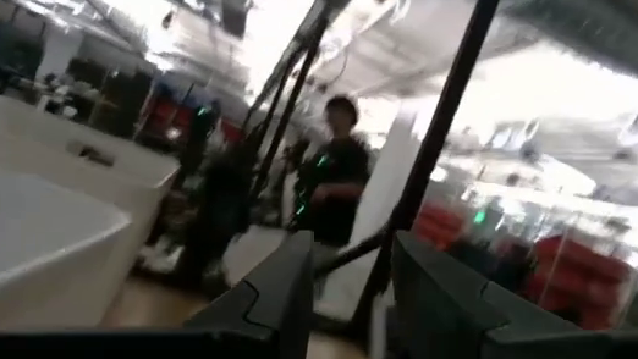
Seen from the camera, point (388, 110) lies at a depth of 4.91 m.
Point (15, 241) is at a depth of 0.23 m.
The range from the camera to point (620, 121) is 3.56 m.
The camera is separated from point (427, 5) by 3.25 m.
Subtracting the depth of point (595, 23) from that of point (95, 105) gives 2.51 m.
By my estimate, point (54, 130) is 0.71 m from the camera.
